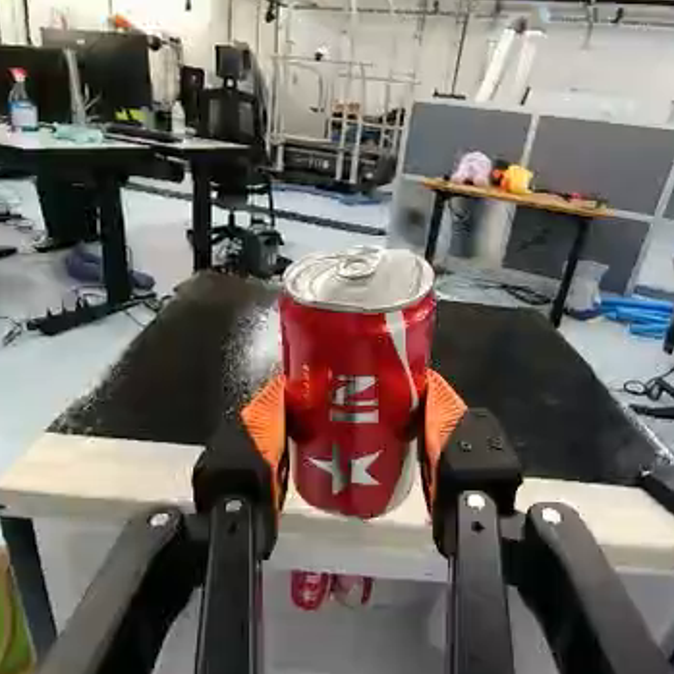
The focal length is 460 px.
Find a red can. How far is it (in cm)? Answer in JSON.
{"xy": [356, 306], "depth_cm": 15.8}
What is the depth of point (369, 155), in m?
5.941
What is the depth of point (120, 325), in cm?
215.1
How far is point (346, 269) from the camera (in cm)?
17.2
